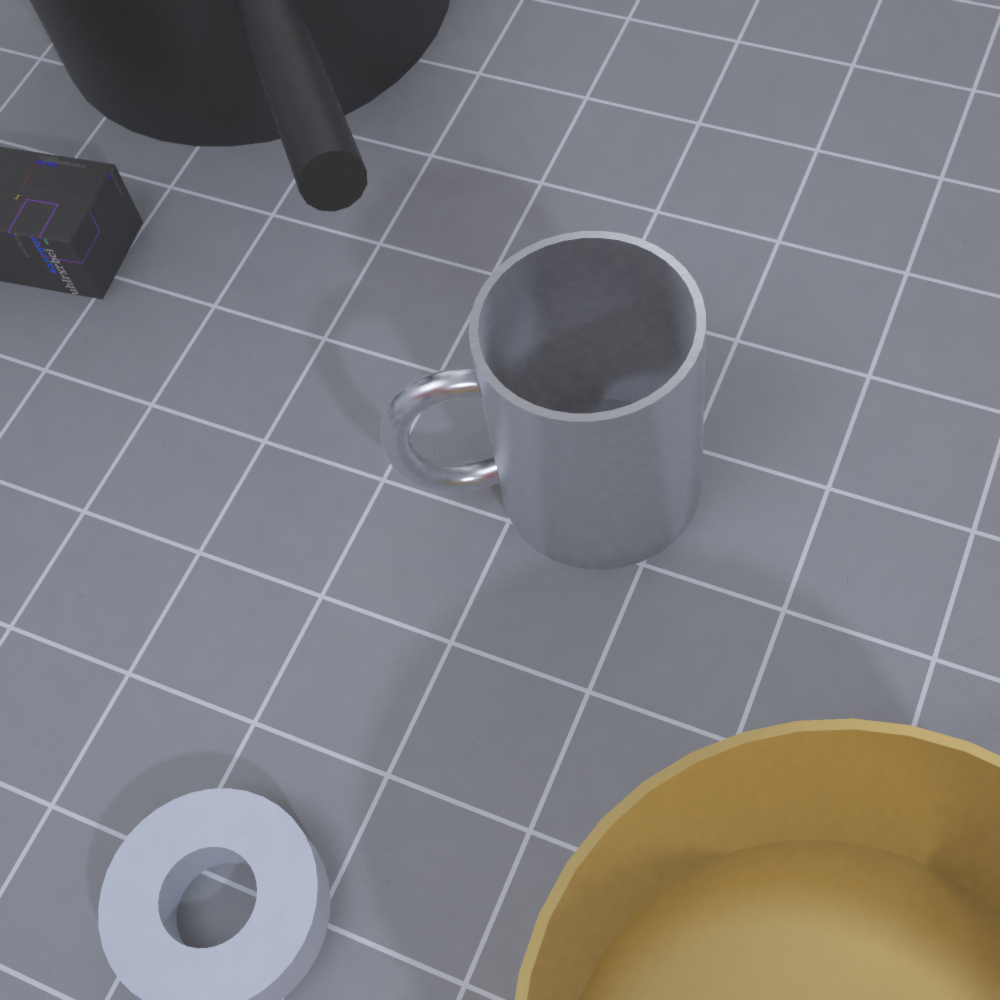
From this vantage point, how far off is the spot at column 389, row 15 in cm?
The camera is separated from the spot at column 389, row 15 by 61.6 cm.
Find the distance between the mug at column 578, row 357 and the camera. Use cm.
The distance from the camera to the mug at column 578, row 357 is 51.7 cm.
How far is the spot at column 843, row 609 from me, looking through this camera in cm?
The camera sees the spot at column 843, row 609 at a depth of 49.1 cm.
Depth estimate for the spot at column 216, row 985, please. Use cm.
The spot at column 216, row 985 is at a depth of 43.1 cm.
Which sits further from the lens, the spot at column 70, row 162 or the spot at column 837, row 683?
From the camera's viewpoint, the farther of the spot at column 837, row 683 and the spot at column 70, row 162 is the spot at column 70, row 162.
